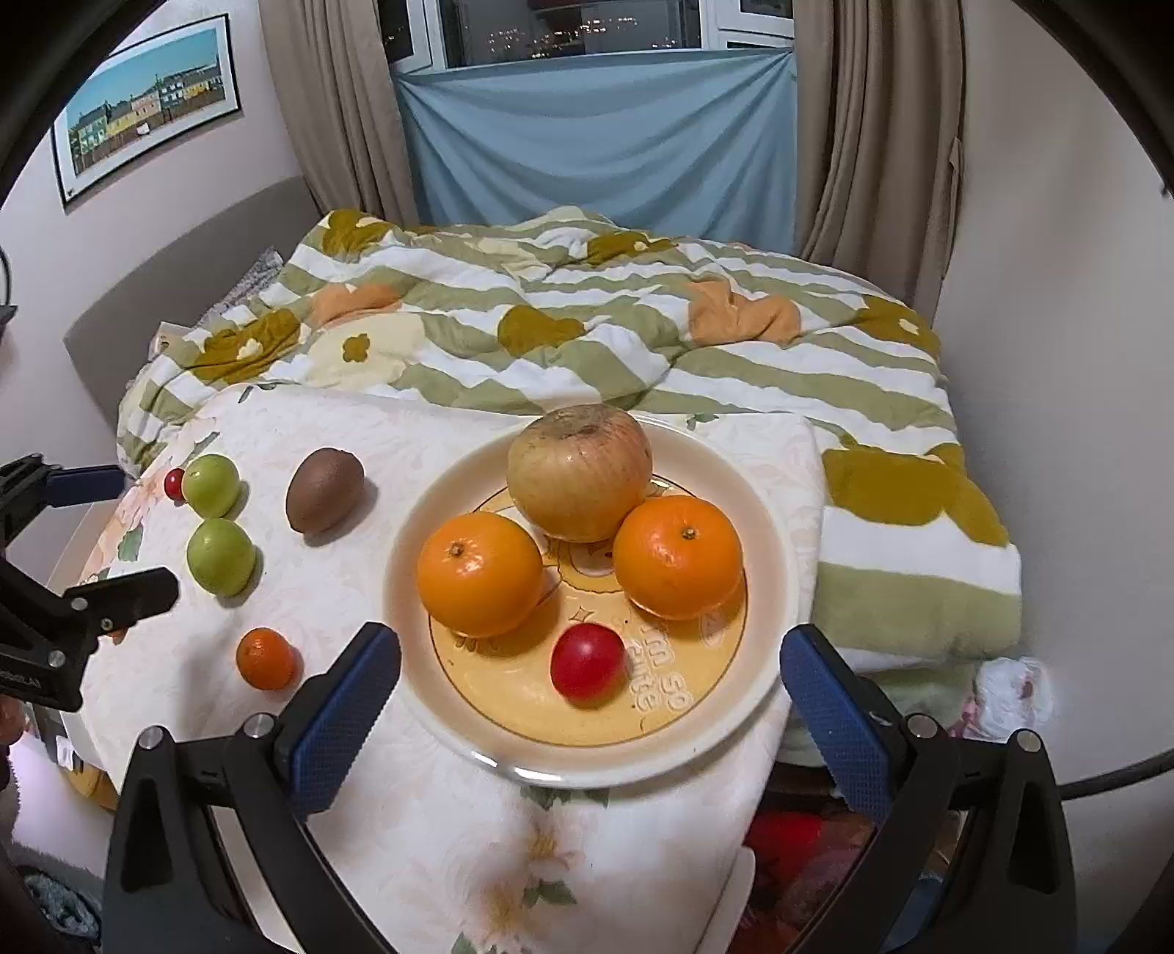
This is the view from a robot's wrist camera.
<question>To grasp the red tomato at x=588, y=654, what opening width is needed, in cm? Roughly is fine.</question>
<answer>Roughly 3 cm</answer>
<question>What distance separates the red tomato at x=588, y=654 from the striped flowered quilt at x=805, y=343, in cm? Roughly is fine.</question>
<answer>Roughly 71 cm</answer>
